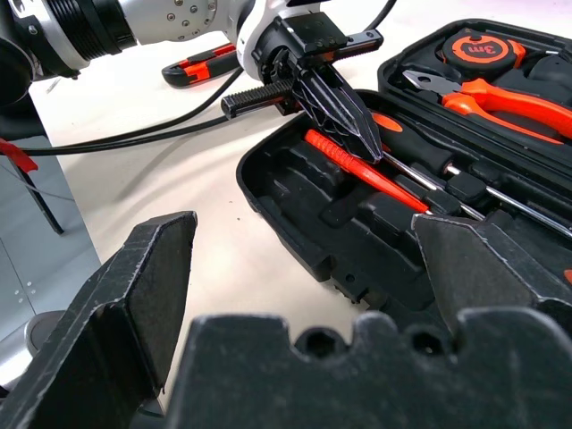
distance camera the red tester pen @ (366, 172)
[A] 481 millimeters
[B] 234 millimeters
B

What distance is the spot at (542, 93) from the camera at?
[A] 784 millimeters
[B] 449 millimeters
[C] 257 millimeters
C

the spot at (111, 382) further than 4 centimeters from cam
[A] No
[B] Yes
B

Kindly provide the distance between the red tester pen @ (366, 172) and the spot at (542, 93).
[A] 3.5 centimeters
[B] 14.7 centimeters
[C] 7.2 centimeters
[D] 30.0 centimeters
B

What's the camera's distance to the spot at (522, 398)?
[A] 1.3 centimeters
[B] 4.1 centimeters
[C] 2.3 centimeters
B

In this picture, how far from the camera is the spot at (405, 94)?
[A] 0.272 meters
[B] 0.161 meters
A

